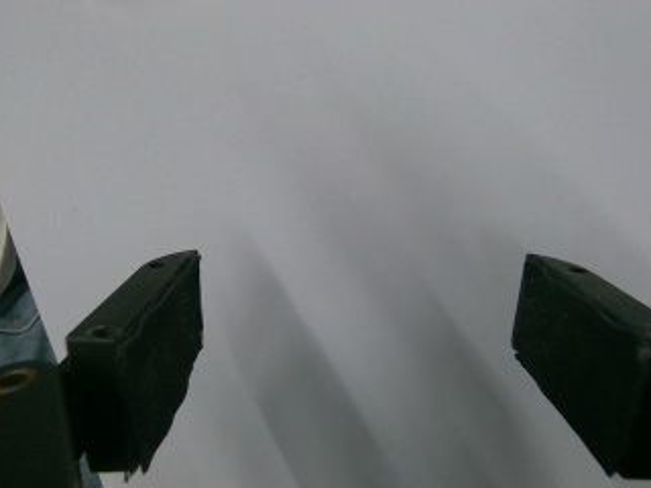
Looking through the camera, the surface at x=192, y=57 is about 16.2 centimeters away.
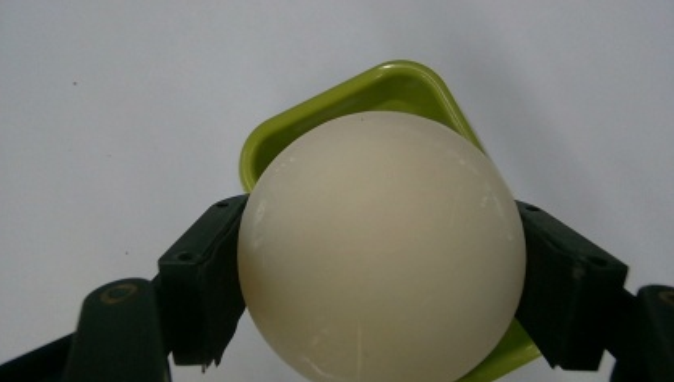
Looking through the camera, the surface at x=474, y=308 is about 7.2 centimeters away.
